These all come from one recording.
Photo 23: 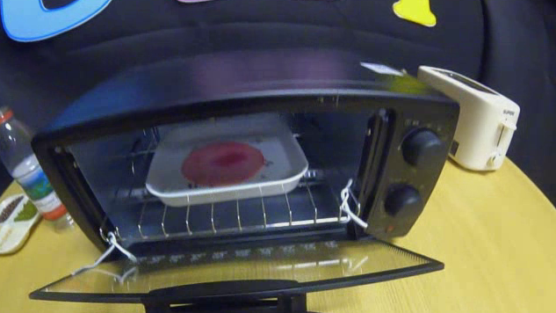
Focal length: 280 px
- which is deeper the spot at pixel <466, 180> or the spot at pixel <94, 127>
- Farther: the spot at pixel <466, 180>
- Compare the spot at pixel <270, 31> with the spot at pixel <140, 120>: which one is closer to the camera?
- That would be the spot at pixel <140, 120>.
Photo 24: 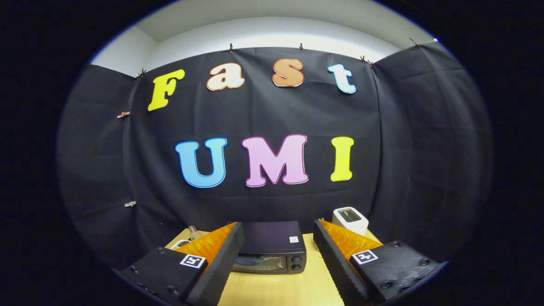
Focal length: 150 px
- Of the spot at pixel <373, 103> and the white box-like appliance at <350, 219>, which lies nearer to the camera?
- The white box-like appliance at <350, 219> sits closer.
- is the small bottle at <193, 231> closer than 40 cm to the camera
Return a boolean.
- False
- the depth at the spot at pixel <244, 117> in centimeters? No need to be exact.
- It's about 83 cm away.
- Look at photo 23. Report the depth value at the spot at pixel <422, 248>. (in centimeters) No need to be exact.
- Roughly 29 cm from the viewpoint.
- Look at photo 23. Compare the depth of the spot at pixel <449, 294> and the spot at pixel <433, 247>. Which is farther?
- The spot at pixel <433, 247> is more distant.
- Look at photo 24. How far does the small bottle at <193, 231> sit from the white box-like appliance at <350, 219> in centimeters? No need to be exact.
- 76 cm
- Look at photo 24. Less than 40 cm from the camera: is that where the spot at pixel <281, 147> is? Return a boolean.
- False
